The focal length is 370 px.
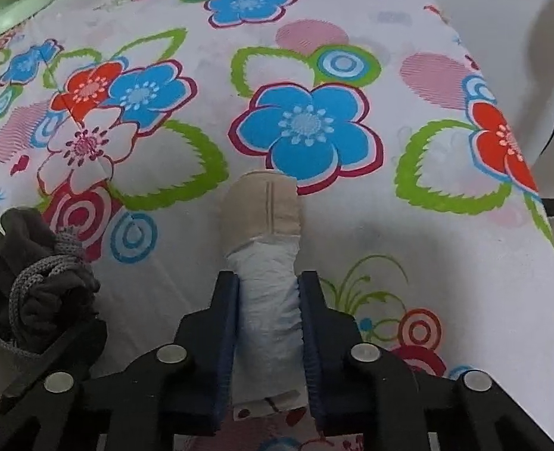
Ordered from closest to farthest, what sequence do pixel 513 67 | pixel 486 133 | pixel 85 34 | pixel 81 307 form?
pixel 81 307 < pixel 486 133 < pixel 85 34 < pixel 513 67

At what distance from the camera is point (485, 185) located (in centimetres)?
16.0

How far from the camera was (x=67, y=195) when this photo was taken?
17.3cm

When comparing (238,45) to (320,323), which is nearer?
(320,323)

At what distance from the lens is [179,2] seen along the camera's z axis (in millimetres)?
297

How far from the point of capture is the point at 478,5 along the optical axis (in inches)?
17.62

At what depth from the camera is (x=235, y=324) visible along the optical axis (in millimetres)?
100

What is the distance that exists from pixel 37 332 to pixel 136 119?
14.1cm

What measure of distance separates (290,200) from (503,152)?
129mm

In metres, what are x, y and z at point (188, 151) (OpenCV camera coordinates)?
(-0.046, -0.038, 0.183)

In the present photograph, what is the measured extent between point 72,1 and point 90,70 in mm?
234

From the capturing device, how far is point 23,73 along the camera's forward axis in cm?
25.9

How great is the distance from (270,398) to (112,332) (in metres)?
0.068

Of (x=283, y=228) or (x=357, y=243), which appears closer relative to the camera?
(x=283, y=228)

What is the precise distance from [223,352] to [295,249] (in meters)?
0.053

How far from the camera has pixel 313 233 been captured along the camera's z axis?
0.503ft

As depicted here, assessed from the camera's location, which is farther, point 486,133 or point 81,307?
point 486,133

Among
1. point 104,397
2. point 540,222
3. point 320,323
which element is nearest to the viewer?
point 104,397

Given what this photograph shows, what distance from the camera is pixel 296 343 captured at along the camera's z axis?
0.359 feet

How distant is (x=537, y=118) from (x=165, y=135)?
0.777 metres

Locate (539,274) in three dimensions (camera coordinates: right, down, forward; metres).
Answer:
(0.117, 0.025, 0.133)

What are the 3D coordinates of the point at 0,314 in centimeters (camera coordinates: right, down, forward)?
(-10.4, 3.7, 10.7)

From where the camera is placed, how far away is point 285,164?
0.572ft
